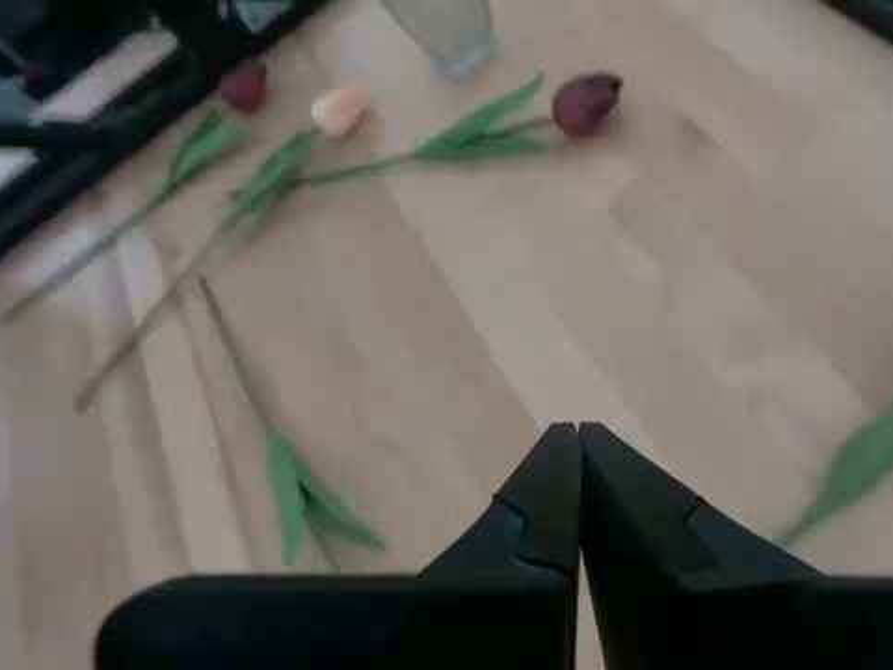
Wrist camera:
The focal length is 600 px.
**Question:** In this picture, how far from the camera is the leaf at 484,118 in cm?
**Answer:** 40.9 centimetres

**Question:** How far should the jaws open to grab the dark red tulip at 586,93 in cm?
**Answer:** 3.4 centimetres

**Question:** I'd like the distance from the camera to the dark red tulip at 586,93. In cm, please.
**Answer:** 37.8 centimetres

